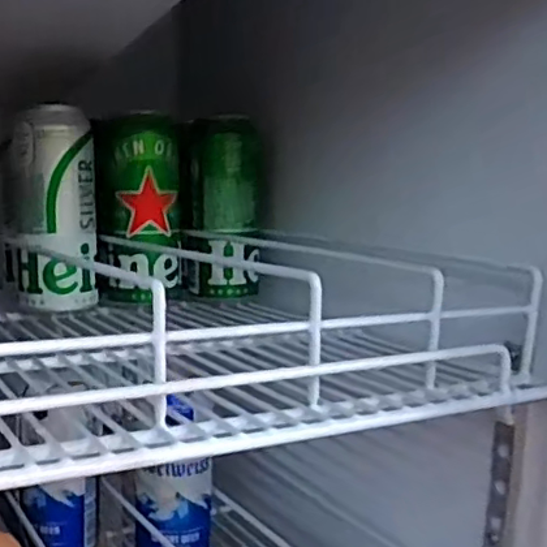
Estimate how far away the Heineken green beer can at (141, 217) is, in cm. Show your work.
Edges: (137, 111), (143, 303)
True size ≈ 16.8 cm
Apparent size = √((143 - 137)² + (303 - 111)²) = 192 px
Focal length ≈ 720 px
Distance = focal length · true size / apparent size = 720 · 16.8 / 192 = 63.0 cm
